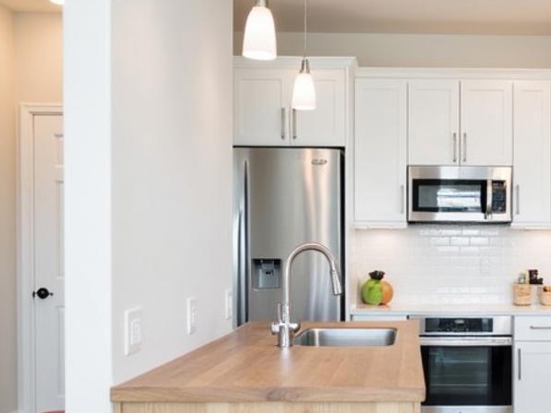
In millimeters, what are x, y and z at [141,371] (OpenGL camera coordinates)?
(-369, -480, -2251)

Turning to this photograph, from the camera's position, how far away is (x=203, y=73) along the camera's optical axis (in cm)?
295

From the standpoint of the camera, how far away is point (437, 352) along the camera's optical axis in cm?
438

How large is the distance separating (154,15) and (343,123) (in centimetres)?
233

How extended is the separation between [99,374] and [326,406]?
0.59 metres

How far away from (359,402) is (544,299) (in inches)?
125

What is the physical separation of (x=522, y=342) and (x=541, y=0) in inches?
82.4

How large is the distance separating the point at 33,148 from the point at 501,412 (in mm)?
3604

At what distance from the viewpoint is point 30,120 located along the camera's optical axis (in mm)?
5596

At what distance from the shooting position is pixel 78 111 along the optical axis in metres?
2.11

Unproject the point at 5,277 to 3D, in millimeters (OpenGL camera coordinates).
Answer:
(-1758, -498, -5501)

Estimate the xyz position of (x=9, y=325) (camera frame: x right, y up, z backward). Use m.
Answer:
(-1.76, -0.83, -5.56)

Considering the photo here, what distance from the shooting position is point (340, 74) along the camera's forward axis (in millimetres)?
4690

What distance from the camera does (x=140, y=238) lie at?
2.30m

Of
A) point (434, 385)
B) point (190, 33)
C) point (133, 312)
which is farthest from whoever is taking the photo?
point (434, 385)

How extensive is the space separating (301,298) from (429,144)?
4.29 feet

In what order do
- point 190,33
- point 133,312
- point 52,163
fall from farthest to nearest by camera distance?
point 52,163 > point 190,33 > point 133,312

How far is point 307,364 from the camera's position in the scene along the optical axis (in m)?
2.30

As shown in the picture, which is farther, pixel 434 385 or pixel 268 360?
pixel 434 385

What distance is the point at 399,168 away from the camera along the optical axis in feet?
15.7

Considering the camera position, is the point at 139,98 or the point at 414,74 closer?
the point at 139,98

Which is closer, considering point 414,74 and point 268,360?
point 268,360

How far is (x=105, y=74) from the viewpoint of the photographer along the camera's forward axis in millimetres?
2094
